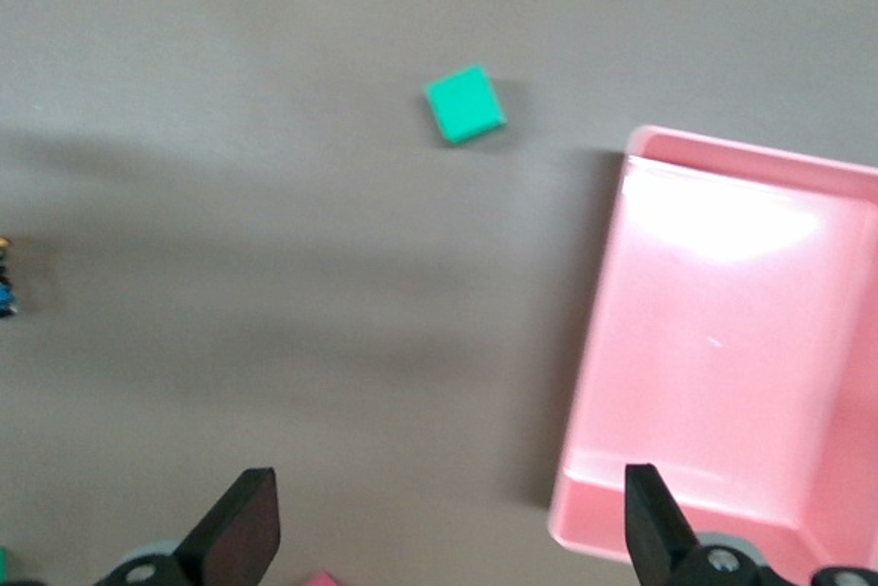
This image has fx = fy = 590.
Need depth of the pink tray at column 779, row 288 from the camera.
1) 1.054 m
2) 4.449 m
3) 2.166 m
4) 0.513 m
4) 0.513 m
Is the pink tray right of the gripper or left of it?
1) right
2) left
1) right
Teleop question: on the wrist feed, do I drive up or down to aim at the green cube at column 464, row 104?
1) up
2) down
1) up
What forward distance along the approach axis separates the fingertips from the green cube at column 464, row 104?
1) 0.646 m
2) 1.255 m
3) 0.332 m
4) 2.440 m
3) 0.332 m
